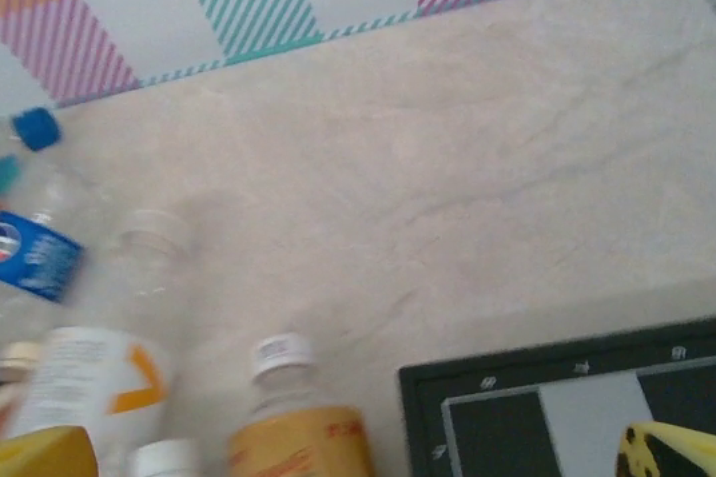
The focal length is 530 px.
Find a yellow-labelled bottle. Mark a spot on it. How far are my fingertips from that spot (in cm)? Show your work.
Where the fingertips would meet: at (354, 452), depth ≈ 9.3 cm
Yellow-labelled bottle: at (306, 465), depth ≈ 20.3 cm
Ahead = object depth - fingertip depth = 20.3 - 9.3 = 11.0 cm
Right of the fingertips ≈ -1.7 cm
Down from the fingertips ≈ 4.7 cm
Total distance = √(ahead² + right² + down²) = √(11.0² + (-1.7)² + 4.7²) = 12.1 cm
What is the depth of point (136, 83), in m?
0.466
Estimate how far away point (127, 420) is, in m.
0.250
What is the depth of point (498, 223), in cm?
31.0
